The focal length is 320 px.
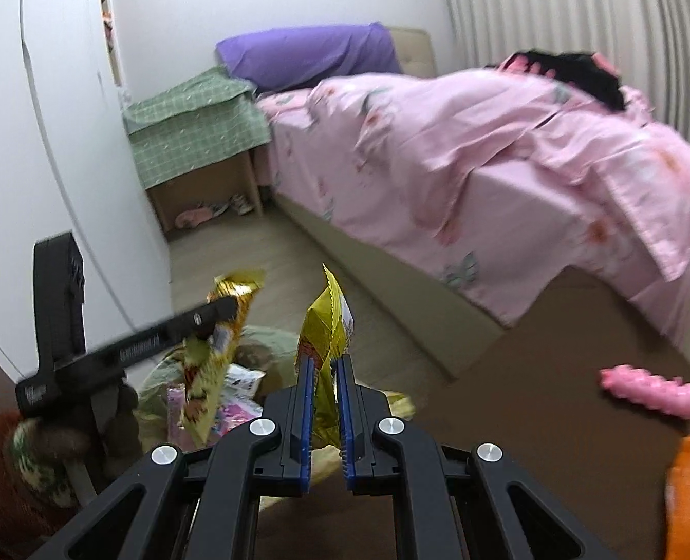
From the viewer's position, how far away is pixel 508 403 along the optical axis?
0.217m

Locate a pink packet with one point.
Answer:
[651, 391]

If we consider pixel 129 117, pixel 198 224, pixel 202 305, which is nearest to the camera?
pixel 202 305

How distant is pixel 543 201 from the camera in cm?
38.6

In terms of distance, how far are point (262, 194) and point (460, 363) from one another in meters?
1.498

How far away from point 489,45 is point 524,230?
2.338m

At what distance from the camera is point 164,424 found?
0.266 meters

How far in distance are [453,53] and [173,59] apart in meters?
2.150

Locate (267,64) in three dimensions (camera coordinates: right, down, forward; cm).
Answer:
(-41.3, -122.3, 145.5)

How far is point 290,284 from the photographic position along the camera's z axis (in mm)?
1214

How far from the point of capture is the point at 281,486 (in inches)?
2.49

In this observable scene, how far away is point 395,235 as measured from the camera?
77.7 cm

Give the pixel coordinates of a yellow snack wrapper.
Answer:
[325, 322]

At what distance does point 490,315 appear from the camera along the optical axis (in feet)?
1.881

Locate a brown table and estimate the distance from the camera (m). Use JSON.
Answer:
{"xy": [554, 429], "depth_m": 0.192}

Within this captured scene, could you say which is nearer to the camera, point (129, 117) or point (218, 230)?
point (129, 117)

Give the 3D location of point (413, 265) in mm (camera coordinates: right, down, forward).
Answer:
(164, -35, 751)

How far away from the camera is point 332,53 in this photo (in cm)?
159.1

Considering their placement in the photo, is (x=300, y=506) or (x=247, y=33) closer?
(x=300, y=506)

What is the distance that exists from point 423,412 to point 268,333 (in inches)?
6.91
